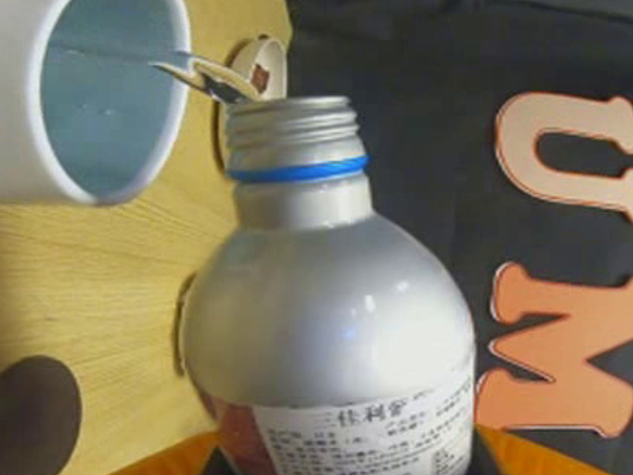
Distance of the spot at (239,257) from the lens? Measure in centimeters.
Around 10.3 cm.
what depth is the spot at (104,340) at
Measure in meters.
Maybe 0.349 m.
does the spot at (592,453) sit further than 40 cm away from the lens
yes
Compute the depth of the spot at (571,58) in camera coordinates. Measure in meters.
That's 0.813 m.
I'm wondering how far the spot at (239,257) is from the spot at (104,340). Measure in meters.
I get 0.294 m.
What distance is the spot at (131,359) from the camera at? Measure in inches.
15.7 in.
